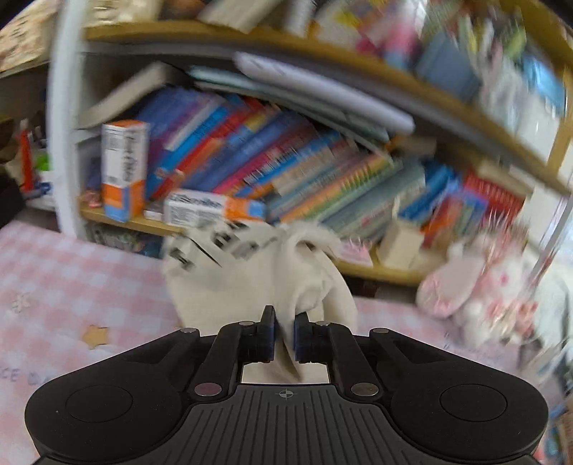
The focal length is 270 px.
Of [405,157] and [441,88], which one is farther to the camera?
[405,157]

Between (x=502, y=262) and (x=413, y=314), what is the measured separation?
0.594 feet

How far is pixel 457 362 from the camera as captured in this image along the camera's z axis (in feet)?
0.211

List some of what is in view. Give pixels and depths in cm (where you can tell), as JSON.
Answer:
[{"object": "bookshelf", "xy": [251, 161], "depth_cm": 39.6}, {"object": "cream garment", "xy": [251, 283]}]

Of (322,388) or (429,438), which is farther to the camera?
(322,388)

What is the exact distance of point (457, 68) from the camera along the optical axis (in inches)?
9.62

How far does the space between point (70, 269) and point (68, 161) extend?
17.0cm

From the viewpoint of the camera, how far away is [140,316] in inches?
10.18

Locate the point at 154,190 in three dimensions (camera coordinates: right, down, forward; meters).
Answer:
(-0.221, -0.095, 0.398)

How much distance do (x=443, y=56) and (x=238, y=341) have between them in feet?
1.267

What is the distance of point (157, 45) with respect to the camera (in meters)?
0.301

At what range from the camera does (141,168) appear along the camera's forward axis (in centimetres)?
33.9

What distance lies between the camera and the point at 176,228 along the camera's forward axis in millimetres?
369

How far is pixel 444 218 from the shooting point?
424mm

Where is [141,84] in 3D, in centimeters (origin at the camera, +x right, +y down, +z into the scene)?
(-21.2, -23.5, 29.4)

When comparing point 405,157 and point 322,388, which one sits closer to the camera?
point 322,388

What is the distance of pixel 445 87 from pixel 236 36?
27.7 cm

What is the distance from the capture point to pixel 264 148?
386mm
